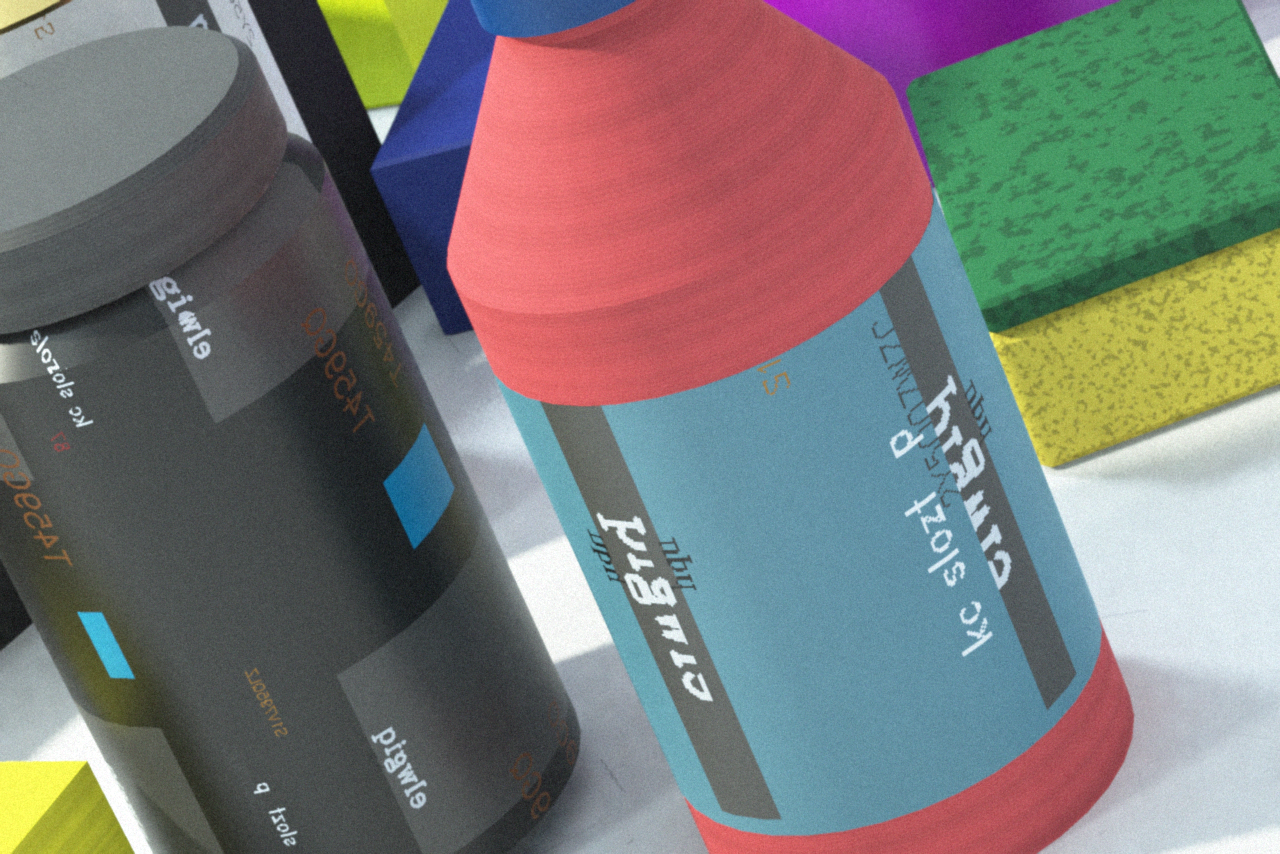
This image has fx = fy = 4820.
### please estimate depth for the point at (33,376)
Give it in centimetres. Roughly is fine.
65cm.

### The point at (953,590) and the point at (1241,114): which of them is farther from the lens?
The point at (1241,114).

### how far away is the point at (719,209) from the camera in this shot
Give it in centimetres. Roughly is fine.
61cm.

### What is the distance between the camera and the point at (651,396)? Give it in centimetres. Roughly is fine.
62cm.

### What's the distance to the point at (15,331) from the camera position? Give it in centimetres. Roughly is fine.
65cm.

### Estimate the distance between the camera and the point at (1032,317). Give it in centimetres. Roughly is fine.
73cm.

